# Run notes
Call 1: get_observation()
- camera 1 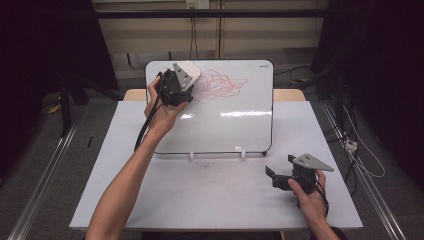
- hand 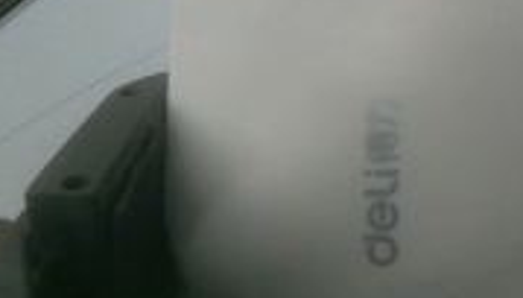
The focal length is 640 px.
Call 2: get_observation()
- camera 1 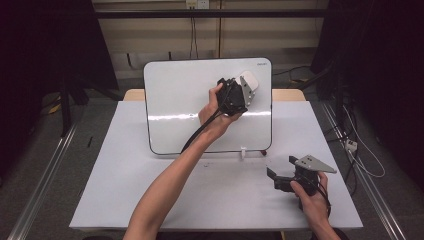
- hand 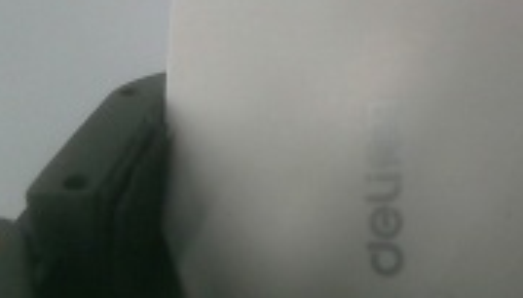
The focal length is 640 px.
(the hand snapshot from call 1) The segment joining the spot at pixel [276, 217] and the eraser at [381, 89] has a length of 23 mm.
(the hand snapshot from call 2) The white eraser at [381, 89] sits 86 mm from the camera.
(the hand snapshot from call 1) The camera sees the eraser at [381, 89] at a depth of 86 mm.
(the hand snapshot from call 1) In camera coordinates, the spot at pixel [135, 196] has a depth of 79 mm.
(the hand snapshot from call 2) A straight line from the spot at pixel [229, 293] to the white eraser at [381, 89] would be 34 mm long.
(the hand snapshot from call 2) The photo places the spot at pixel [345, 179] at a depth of 86 mm.
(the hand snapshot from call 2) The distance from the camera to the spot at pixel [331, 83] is 87 mm.
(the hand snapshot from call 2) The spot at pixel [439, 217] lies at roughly 84 mm from the camera.
